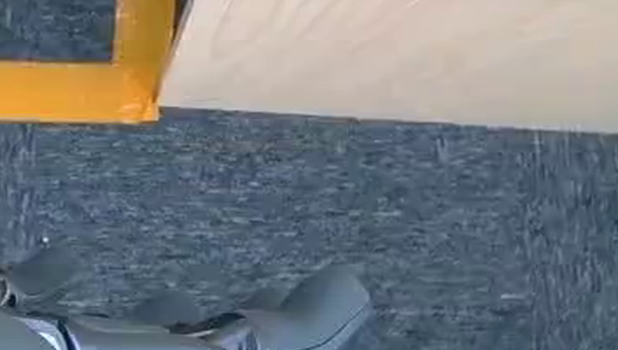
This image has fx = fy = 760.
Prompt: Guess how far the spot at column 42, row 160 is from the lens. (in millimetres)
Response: 730

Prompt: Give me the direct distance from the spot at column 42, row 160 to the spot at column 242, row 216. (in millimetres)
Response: 209

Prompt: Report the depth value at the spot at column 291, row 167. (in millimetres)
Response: 789

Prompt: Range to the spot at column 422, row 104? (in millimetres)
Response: 716

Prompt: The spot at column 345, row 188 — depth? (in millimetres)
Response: 800

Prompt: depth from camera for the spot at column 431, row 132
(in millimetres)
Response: 826

